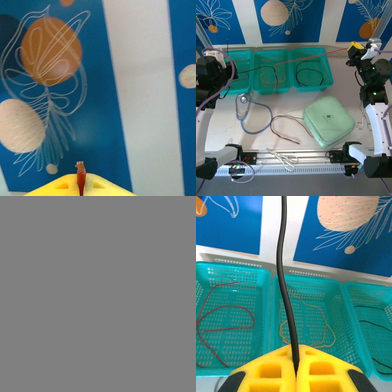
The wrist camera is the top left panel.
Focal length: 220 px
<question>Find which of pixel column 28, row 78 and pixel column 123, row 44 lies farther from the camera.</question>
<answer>pixel column 28, row 78</answer>
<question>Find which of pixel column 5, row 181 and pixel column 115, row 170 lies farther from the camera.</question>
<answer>pixel column 5, row 181</answer>
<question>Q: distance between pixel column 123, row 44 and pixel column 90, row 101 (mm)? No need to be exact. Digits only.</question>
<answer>153</answer>
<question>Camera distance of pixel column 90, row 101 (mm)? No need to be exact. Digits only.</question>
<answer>528</answer>
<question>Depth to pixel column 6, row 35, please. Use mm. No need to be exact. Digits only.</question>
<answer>533</answer>
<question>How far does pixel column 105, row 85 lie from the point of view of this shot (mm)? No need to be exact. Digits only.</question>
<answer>509</answer>
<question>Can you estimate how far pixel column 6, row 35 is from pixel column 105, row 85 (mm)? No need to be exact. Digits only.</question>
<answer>282</answer>
